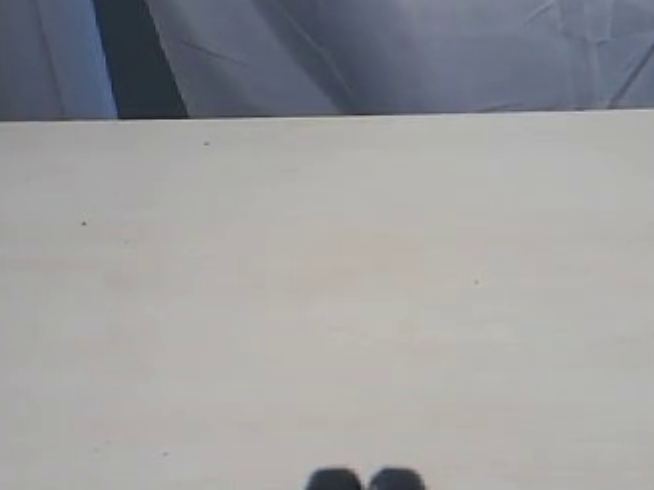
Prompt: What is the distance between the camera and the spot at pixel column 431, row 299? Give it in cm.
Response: Roughly 48 cm.

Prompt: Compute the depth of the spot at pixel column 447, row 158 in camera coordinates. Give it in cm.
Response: The spot at pixel column 447, row 158 sits about 62 cm away.

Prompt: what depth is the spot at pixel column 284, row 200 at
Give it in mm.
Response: About 590 mm from the camera.

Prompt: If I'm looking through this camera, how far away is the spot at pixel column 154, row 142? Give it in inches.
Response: Looks like 27 in.

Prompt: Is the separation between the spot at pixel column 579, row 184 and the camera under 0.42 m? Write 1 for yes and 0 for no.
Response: 0

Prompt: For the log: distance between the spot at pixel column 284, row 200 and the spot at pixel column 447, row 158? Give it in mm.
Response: Best guess: 112 mm.

